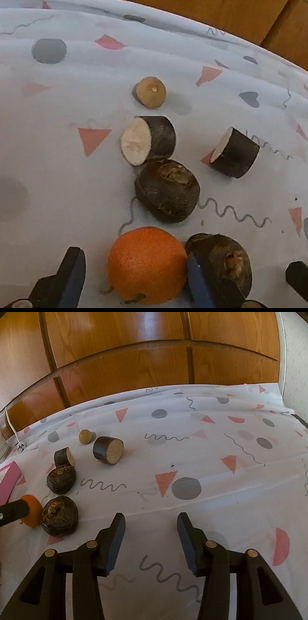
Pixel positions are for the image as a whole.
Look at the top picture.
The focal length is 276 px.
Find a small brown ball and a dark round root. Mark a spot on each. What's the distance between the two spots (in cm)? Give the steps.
Small brown ball: pixel (150, 91), depth ≈ 22.3 cm
Dark round root: pixel (227, 263), depth ≈ 13.7 cm
Offset across the image ≈ 12.5 cm
Depth offset = 22.3 − 13.7 = 8.6 cm
Straight-line distance = √(offset across the image² + depth offset²) = √(12.5² + 8.6²) = 15.2 cm
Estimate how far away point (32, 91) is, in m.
0.197
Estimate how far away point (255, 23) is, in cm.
37.6
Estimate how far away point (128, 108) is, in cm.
22.4
